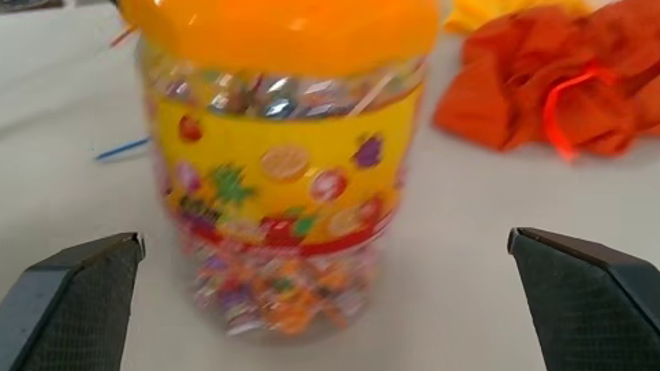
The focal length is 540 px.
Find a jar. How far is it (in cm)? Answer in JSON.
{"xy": [283, 17], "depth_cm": 19.0}
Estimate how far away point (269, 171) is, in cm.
22.5
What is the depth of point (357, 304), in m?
0.325
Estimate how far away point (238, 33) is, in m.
0.192
